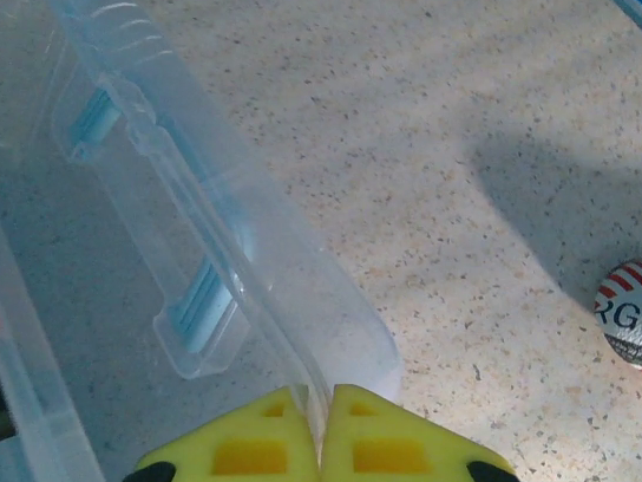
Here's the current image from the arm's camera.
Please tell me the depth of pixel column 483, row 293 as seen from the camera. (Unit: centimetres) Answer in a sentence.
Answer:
In camera coordinates, pixel column 483, row 293 has a depth of 24.5 centimetres.
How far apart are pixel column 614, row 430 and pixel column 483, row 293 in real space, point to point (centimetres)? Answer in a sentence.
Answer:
Pixel column 614, row 430 and pixel column 483, row 293 sit about 8.4 centimetres from each other.
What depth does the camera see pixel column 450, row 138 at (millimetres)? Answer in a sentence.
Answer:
Relative to the camera, pixel column 450, row 138 sits at a depth of 283 millimetres.
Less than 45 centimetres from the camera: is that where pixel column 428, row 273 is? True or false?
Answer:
True
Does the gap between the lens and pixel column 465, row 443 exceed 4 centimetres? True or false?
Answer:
True
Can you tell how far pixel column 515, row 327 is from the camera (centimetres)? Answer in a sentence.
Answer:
Relative to the camera, pixel column 515, row 327 sits at a depth of 23.7 centimetres.
